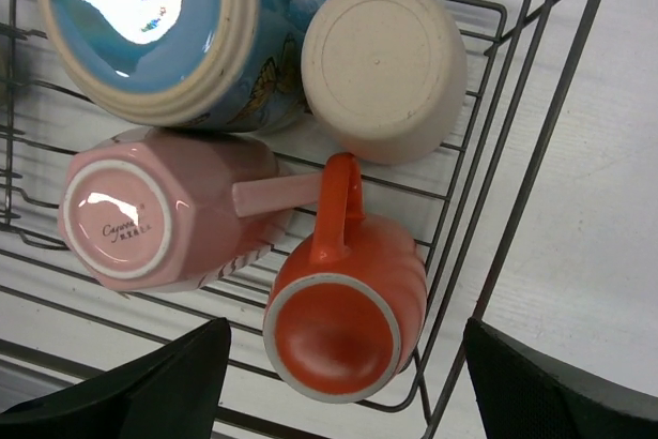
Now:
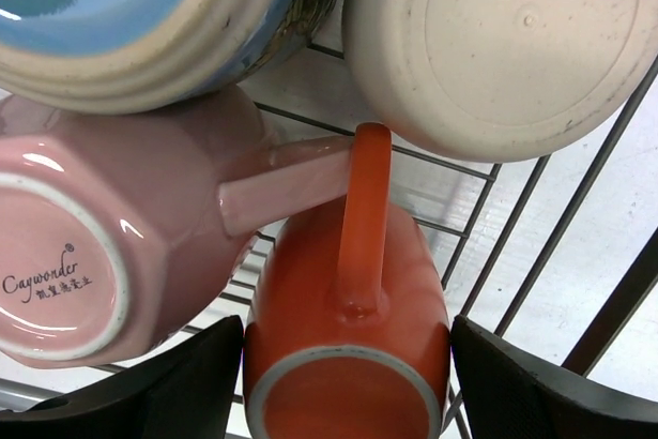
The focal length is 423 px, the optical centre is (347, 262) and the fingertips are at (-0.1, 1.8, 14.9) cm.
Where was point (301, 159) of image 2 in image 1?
[293, 176]
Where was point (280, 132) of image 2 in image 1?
[290, 171]
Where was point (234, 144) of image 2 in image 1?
[250, 166]
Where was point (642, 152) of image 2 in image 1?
[577, 177]
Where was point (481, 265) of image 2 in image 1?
[450, 274]
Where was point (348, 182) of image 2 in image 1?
[318, 185]
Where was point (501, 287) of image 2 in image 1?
[471, 297]
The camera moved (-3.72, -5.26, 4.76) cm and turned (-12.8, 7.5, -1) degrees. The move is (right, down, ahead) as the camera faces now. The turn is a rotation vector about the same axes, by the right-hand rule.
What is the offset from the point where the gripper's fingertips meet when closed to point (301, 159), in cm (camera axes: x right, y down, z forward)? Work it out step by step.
Same point in image 1: (293, 176)
Lens distortion: small
With the camera's turn undone = (293, 176) rotated by (12.8, -7.5, 1) degrees = (231, 65)
Disparity in y = 65 − 159 = -94 px
Pixels from centre = 65 − 262 = -197 px
Depth = (focal length × move down − pixels from centre × move ahead) / disparity = (423 × (-5.26) − (-197) × 4.76) / (-94) = (-2224.98 − (-937.72)) / (-94) = -1287.26 / (-94) = 13.7 cm
Right of the camera = (x − centre x) × depth / focal length = (301 − 347) × 13.7 / 423 = -1.5 cm
Down from the camera = (y − centre y) × depth / focal length = (159 − 262) × 13.7 / 423 = -3.3 cm
Offset = (right, down, depth) − fingertips = (-1.5, -3.3, 13.7) − (-0.1, 1.8, 14.9) = (-1.4, -5.1, -1.2) cm
Would closing now pinch that exact spot? no
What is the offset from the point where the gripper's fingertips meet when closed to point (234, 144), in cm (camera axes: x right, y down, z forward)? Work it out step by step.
Same point in image 1: (250, 166)
Lens distortion: small
With the camera's turn undone = (250, 166) rotated by (12.8, -7.5, 1) degrees = (181, 50)
Disparity in y = 50 − 144 = -94 px
Pixels from centre = 50 − 262 = -212 px
Depth = (focal length × move down − pixels from centre × move ahead) / disparity = (423 × (-5.26) − (-212) × 4.76) / (-94) = (-2224.98 − (-1009.12)) / (-94) = -1215.86 / (-94) = 12.9 cm
Right of the camera = (x − centre x) × depth / focal length = (234 − 347) × 12.9 / 423 = -3.4 cm
Down from the camera = (y − centre y) × depth / focal length = (144 − 262) × 12.9 / 423 = -3.6 cm
Offset = (right, down, depth) − fingertips = (-3.4, -3.6, 12.9) − (-0.1, 1.8, 14.9) = (-3.3, -5.4, -2.0) cm
Would closing now pinch that exact spot? no
